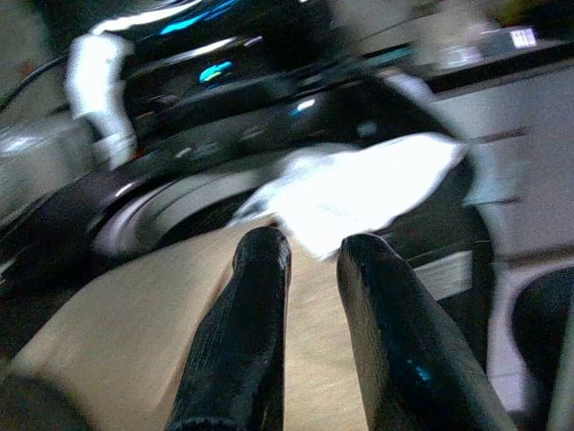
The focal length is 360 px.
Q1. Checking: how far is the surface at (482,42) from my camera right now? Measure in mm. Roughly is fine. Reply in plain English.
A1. The estimated depth of the surface at (482,42) from the camera is 869 mm.

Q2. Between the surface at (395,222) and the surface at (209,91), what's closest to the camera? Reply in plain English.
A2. Looking at the surface at (395,222) and the surface at (209,91), the camera sits closer to the surface at (395,222).

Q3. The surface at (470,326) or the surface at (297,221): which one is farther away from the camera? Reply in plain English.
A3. Comparing the surface at (470,326) with the surface at (297,221), the object at greater depth is the surface at (470,326).

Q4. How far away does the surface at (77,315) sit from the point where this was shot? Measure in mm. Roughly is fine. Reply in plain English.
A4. Measured from the camera, the surface at (77,315) is 318 mm away.

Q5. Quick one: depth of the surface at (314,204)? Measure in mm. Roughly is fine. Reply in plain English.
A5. Looking through the camera, the surface at (314,204) is about 305 mm away.

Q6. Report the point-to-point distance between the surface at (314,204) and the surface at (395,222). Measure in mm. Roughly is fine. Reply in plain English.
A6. A straight line from the surface at (314,204) to the surface at (395,222) would be 69 mm long.

